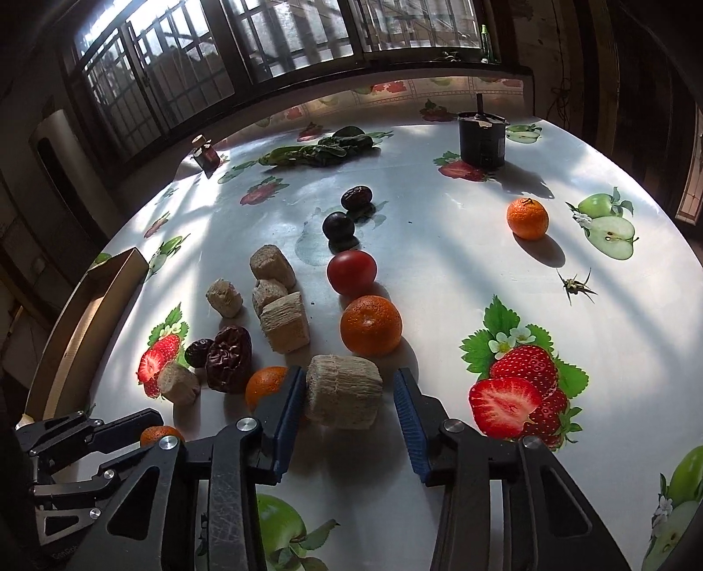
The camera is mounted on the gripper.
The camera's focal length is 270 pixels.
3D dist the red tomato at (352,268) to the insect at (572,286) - 153 mm
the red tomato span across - 31 mm
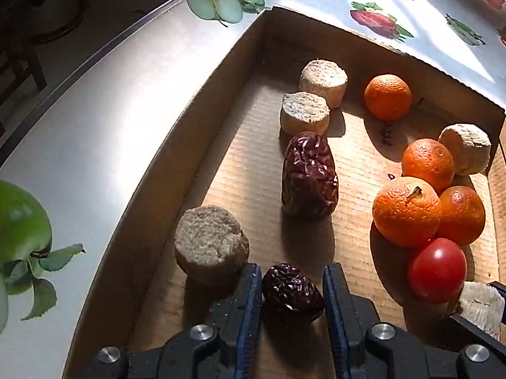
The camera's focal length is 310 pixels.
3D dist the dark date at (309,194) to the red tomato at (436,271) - 67 mm
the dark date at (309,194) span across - 24 mm
